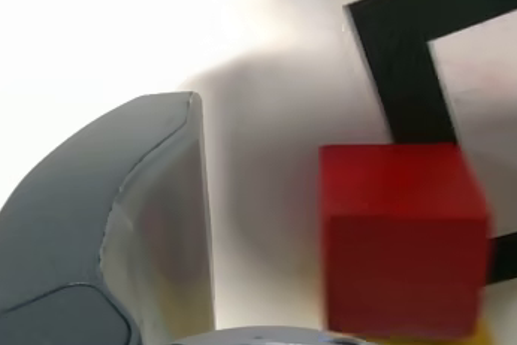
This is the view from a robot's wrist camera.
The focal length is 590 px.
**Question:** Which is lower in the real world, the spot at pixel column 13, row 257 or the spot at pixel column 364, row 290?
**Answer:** The spot at pixel column 364, row 290 is lower.

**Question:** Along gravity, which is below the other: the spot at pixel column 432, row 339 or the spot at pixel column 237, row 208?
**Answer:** The spot at pixel column 237, row 208 is lower.

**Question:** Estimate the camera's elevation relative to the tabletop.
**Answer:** The camera is at 0.165 m.

